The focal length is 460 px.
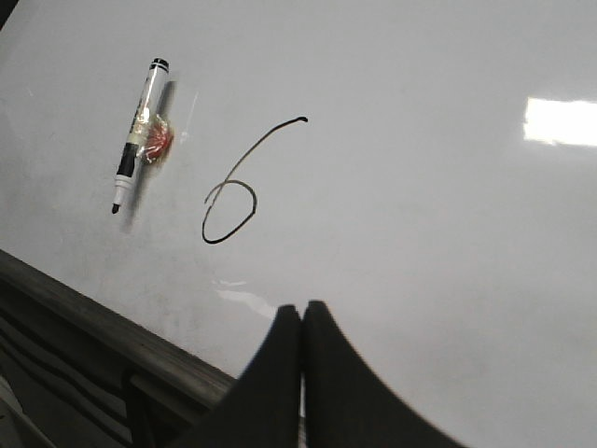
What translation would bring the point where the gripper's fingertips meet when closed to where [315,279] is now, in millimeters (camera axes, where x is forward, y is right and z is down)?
(165, 8, 9)

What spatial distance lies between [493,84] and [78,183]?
38.0 centimetres

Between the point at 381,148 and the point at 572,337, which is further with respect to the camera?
the point at 381,148

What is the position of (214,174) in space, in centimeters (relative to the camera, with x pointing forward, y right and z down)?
(35.6, -6.9, -3.1)

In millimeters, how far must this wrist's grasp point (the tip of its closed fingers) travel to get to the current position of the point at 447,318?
142

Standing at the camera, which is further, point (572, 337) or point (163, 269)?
point (163, 269)

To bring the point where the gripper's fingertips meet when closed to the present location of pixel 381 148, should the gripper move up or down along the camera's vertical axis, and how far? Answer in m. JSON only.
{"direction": "up", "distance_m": 0.073}

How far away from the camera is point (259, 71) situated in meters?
0.369

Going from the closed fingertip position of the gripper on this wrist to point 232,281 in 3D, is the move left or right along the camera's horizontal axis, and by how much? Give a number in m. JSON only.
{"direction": "left", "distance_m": 0.049}

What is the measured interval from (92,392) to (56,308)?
0.111 meters

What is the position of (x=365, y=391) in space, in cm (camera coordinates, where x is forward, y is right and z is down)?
(7.5, 1.0, 2.9)

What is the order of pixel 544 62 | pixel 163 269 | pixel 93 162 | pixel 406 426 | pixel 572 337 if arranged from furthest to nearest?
pixel 93 162 > pixel 163 269 > pixel 544 62 > pixel 572 337 > pixel 406 426

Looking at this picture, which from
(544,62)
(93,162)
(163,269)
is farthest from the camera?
(93,162)

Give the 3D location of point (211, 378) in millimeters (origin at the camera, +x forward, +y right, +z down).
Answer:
(294, -58, 105)

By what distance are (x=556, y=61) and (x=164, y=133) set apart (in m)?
0.295

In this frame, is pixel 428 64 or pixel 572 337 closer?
pixel 572 337

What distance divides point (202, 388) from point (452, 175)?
20.2 cm

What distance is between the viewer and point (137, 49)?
47.6 centimetres

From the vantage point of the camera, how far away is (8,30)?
66.0 cm

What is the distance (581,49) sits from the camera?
0.818ft

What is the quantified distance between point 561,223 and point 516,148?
0.047 m

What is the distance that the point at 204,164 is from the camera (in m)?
0.365

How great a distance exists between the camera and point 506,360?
218mm

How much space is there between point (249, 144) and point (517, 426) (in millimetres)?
246

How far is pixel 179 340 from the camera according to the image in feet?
1.052

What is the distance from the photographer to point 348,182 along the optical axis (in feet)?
0.959

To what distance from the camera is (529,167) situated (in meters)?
0.240
